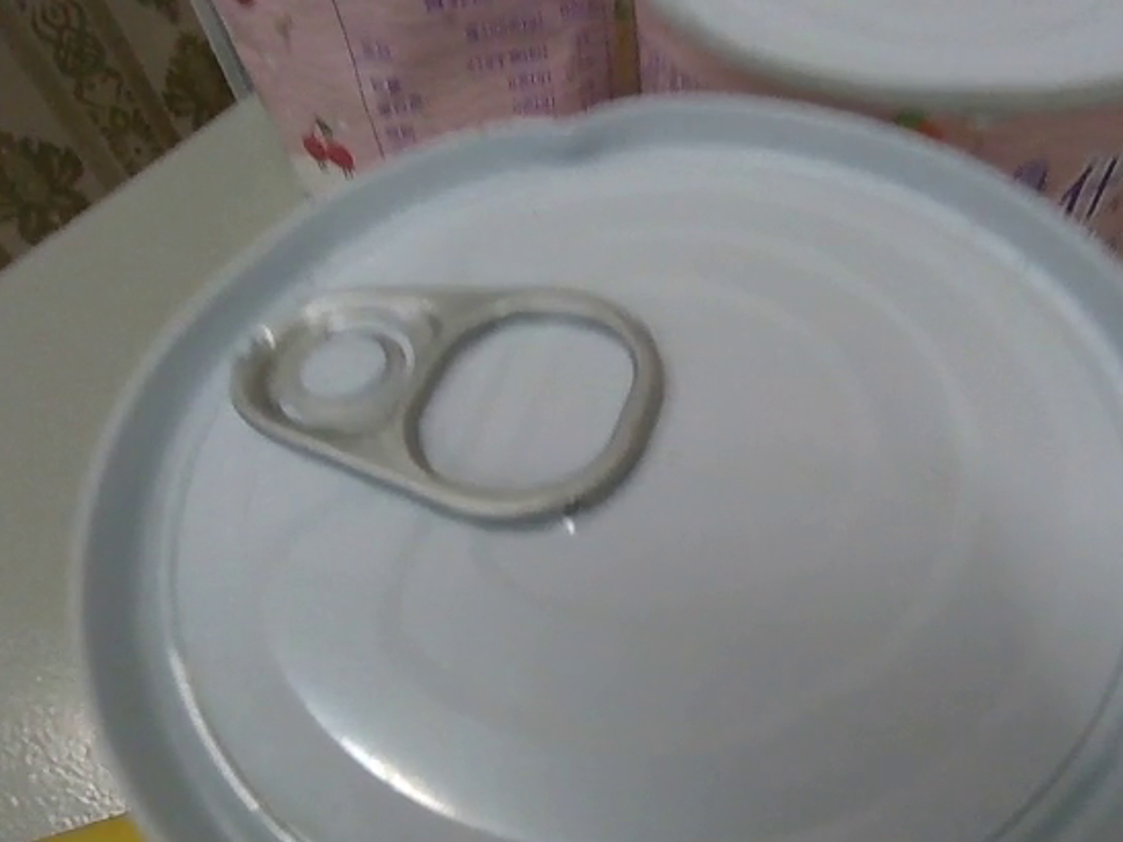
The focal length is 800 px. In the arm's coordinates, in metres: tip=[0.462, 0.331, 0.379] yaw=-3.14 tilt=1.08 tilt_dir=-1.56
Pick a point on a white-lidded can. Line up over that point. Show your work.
White-lidded can: at (1082, 97)
Going straight down, the gripper lands at: (666, 797)
Gap right in the image ≈ 0.043 m
Gap up in the image ≈ 0.050 m
Image right, in the arm's axes = (cos(yaw), sin(yaw)) = (cos(-3.14), sin(-3.14)) = (-1.000, -0.002)
Image up, in the arm's axes = (-sin(yaw), cos(yaw)) = (0.002, -1.000)
Move = gap right · image right + gap up · image up = 0.043 · (-1.000, -0.002) + 0.050 · (0.002, -1.000) = (-0.043, -0.050) m
Target = tip + move = (0.462, 0.331) + (-0.043, -0.050) = (0.419, 0.281) m
Distance to move = √((-0.043)² + (-0.050)²) = 0.066 m
Lined up to begin with (within 0.02 m)? 0.066 ≥ 0.02, so no
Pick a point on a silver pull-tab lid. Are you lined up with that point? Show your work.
Silver pull-tab lid: at (360, 426)
Going straight down, the gripper lands at: (666, 797)
Gap right in the image ≈ -0.022 m
Gap up in the image ≈ 0.012 m
Image right, in the arm's axes = (cos(yaw), sin(yaw)) = (cos(-3.14), sin(-3.14)) = (-1.000, -0.002)
Image up, in the arm's axes = (-sin(yaw), cos(yaw)) = (0.002, -1.000)
Move = gap right · image right + gap up · image up = -0.022 · (-1.000, -0.002) + 0.012 · (0.002, -1.000) = (0.022, -0.012) m
Target = tip + move = (0.462, 0.331) + (0.022, -0.012) = (0.484, 0.319) m
Distance to move = √(0.022² + (-0.012)²) = 0.025 m
Lined up (within 0.02 m)? 0.025 ≥ 0.02, so no
